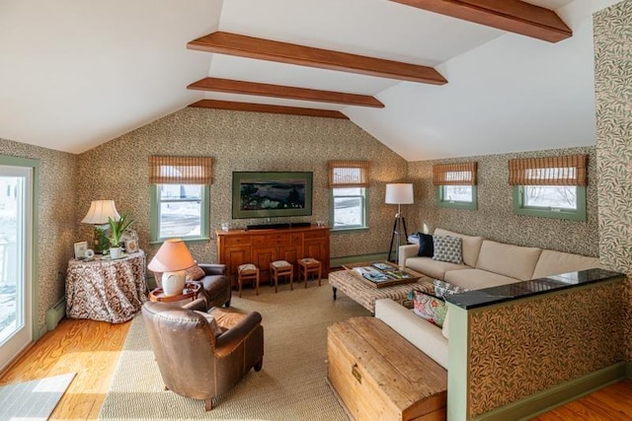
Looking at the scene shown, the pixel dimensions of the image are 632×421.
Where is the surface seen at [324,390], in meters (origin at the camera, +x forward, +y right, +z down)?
(2.61, 0.07, 1.50)

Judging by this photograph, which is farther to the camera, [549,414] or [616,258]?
[616,258]

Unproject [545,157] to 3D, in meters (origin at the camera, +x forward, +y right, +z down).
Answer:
(4.39, 3.21, -0.74)

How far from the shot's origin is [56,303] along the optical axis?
3805mm

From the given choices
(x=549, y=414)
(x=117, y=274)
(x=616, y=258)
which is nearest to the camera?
(x=549, y=414)

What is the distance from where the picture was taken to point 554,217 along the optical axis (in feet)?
14.3

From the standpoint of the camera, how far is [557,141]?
4145 millimetres

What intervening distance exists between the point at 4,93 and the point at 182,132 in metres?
3.00

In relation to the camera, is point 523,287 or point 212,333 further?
point 212,333

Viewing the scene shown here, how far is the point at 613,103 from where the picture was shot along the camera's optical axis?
2211mm

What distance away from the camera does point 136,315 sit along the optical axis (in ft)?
13.2

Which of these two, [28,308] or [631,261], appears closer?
[631,261]

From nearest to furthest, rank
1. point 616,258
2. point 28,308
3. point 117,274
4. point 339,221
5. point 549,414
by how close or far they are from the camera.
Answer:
1. point 549,414
2. point 616,258
3. point 28,308
4. point 117,274
5. point 339,221

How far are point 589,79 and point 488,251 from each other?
2598mm

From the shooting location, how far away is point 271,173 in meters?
5.63

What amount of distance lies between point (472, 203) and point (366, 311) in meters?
2.90

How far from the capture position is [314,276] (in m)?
5.66

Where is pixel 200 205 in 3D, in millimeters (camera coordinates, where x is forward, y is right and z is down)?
(5375, -1966, -84)

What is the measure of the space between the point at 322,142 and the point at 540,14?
157 inches

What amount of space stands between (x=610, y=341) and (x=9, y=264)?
5.14m

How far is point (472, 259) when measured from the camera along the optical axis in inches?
198

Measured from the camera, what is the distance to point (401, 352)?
2152 millimetres

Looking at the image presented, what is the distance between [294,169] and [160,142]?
2298 mm
